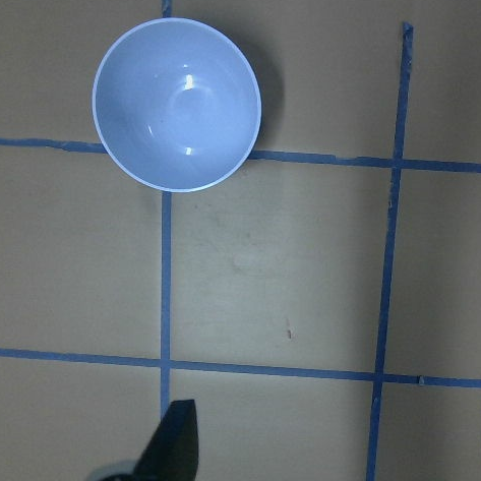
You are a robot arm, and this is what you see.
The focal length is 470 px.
fingertip-to-blue bowl at (177, 104) distance = 39.3 centimetres
